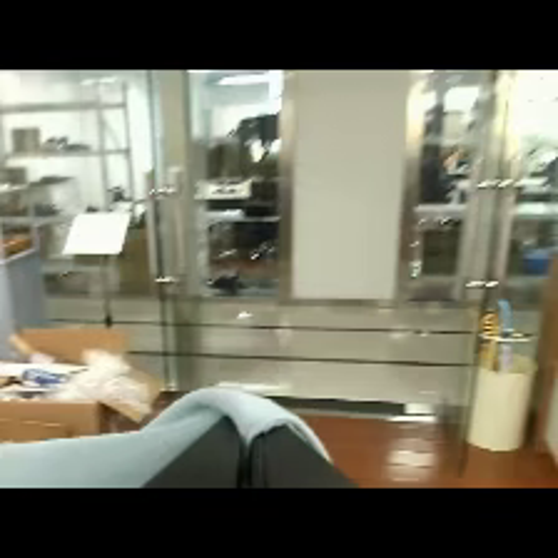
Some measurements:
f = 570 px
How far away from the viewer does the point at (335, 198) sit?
1.93 m
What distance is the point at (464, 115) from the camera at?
1.66 m
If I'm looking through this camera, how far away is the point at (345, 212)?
1.93 m
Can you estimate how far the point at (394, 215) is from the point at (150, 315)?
0.94 m
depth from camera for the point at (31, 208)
2.07 m
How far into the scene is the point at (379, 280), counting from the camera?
1.95 m
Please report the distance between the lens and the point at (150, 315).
2.12 m
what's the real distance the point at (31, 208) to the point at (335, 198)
1.09 m
